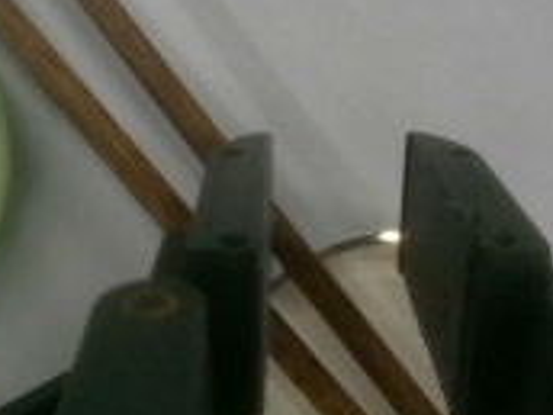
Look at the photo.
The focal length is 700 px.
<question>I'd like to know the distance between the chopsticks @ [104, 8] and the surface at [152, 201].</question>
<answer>3.7 centimeters</answer>
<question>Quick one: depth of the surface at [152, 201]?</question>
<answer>13.4 centimeters</answer>
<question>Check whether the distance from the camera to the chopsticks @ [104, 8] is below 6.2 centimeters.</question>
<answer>no</answer>
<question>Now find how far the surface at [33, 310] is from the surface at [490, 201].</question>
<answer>9.3 centimeters</answer>
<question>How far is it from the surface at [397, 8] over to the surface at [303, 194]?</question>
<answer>4.1 centimeters</answer>
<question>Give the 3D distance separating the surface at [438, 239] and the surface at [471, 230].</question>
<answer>1.0 centimeters</answer>
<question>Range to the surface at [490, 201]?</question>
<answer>7.9 centimeters</answer>
